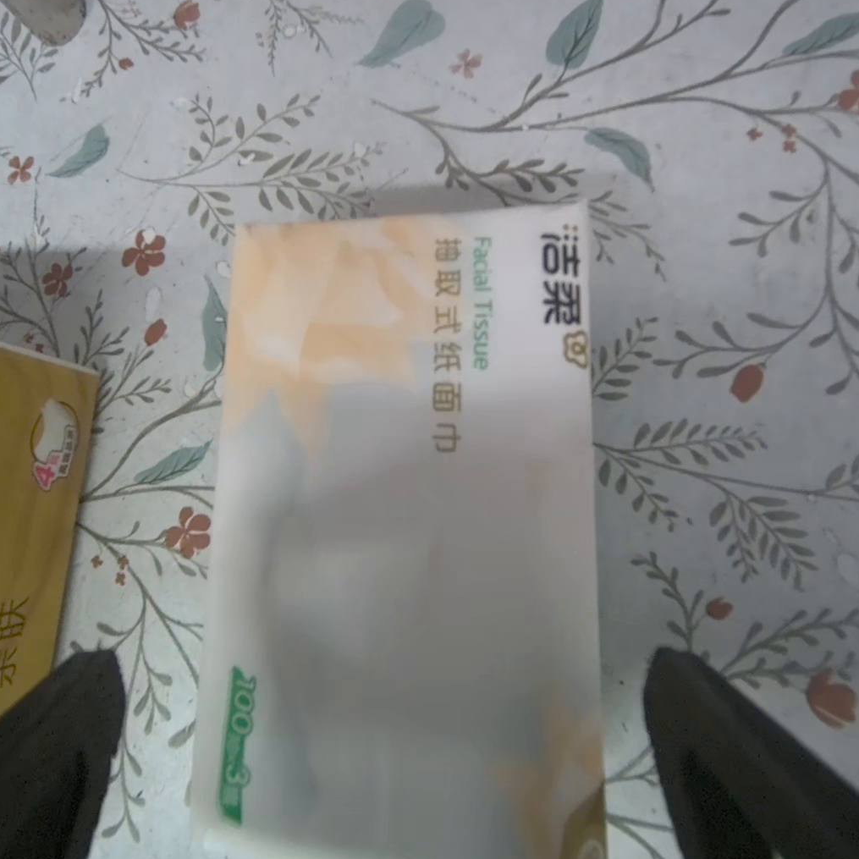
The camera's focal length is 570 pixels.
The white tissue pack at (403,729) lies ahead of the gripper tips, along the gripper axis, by 0.01 m.
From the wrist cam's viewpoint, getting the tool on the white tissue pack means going down.
